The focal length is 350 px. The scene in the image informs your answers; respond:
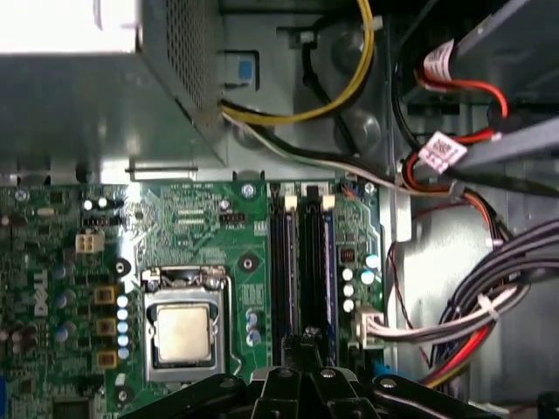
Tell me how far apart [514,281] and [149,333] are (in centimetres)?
19.0

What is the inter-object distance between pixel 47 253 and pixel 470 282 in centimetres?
23.1

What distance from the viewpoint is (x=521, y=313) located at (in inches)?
9.13

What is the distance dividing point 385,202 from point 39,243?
0.690ft

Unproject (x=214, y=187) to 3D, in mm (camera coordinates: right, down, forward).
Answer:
(-38, -16, 207)

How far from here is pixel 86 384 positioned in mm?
200

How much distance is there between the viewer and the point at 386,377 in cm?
10.5

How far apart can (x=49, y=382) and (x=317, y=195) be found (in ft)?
0.626

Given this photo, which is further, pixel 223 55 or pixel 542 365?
pixel 542 365

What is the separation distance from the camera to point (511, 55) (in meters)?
0.153

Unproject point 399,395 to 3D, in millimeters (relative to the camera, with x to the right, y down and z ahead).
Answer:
(34, 50, 95)

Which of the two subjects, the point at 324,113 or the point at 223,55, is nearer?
the point at 324,113

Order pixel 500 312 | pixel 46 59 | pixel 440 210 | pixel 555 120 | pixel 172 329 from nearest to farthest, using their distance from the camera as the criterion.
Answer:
pixel 46 59
pixel 555 120
pixel 500 312
pixel 172 329
pixel 440 210

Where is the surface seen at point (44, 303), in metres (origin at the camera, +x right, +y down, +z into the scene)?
(-0.138, 0.052, 0.201)

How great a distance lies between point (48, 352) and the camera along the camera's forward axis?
201 mm

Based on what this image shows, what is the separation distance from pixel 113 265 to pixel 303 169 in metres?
0.128

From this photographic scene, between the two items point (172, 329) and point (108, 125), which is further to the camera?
point (172, 329)

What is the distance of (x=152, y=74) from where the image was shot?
0.248 feet

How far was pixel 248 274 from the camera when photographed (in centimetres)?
20.7

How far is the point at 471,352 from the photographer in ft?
0.517

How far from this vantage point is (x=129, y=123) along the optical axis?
11.3 centimetres

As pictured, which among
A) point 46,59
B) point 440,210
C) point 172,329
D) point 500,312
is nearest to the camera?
point 46,59

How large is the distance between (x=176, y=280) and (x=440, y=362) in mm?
145
